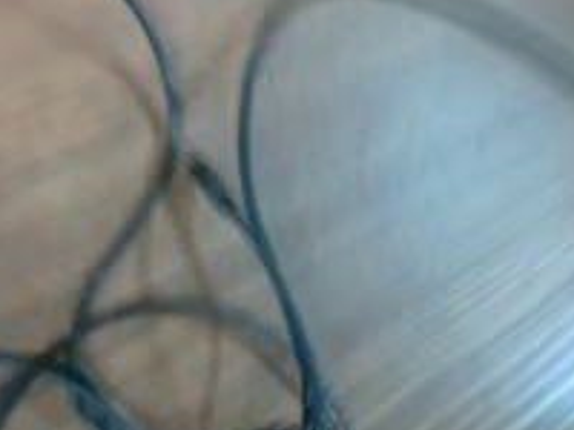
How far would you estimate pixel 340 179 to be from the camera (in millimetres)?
377

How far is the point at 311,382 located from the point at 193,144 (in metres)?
0.100

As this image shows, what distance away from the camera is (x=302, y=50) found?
1.238 feet

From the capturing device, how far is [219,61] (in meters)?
0.363

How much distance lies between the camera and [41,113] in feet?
1.098

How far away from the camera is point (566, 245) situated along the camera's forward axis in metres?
0.418

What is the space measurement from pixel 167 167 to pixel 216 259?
0.123 ft

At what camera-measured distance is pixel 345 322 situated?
369 mm

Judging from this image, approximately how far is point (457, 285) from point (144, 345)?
0.134 m

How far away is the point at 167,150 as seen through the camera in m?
0.351

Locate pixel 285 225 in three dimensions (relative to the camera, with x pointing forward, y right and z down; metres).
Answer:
(0.364, 0.001, 0.004)

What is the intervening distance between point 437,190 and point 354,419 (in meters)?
0.103

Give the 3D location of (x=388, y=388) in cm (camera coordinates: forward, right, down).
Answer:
(37.2, 4.1, 7.0)

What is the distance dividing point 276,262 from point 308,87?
0.235ft

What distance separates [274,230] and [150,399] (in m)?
0.077

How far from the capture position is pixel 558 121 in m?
0.425

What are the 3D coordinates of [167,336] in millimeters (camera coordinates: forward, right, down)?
(341, -41, 43)

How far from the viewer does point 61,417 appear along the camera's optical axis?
12.73 inches
